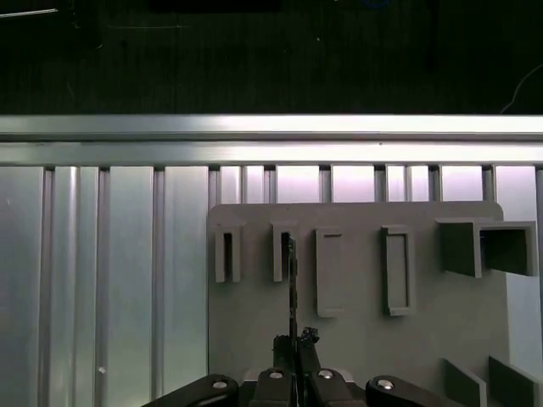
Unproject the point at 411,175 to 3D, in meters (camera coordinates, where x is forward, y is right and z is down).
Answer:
(0.241, 0.102, -0.024)

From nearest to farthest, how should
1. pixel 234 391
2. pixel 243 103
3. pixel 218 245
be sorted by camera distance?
pixel 234 391 < pixel 218 245 < pixel 243 103

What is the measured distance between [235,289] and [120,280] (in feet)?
0.265

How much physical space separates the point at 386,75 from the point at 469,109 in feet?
0.944

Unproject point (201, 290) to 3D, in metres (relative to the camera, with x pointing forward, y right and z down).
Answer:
(0.234, -0.048, 0.057)

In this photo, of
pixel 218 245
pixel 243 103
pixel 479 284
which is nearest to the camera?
pixel 218 245

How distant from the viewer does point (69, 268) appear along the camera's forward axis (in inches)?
9.21

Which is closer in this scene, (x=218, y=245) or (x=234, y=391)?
(x=234, y=391)

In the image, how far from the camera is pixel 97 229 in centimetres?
23.7

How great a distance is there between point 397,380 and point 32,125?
272 mm

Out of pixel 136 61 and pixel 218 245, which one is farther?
pixel 136 61

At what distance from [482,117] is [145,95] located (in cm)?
101.5

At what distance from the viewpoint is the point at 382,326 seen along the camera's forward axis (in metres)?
0.230

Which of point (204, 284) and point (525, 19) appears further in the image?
point (525, 19)

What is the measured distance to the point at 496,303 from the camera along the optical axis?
23.2cm

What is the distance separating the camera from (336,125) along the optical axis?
24.0 centimetres

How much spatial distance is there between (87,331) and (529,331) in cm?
31.2

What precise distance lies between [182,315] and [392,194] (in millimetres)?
170

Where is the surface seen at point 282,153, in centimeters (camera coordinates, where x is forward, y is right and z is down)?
(24.0, 0.8, -3.9)

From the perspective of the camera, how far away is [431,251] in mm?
232

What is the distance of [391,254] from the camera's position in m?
0.223

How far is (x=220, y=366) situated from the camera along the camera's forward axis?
229 millimetres

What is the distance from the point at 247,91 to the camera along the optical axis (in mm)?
1047
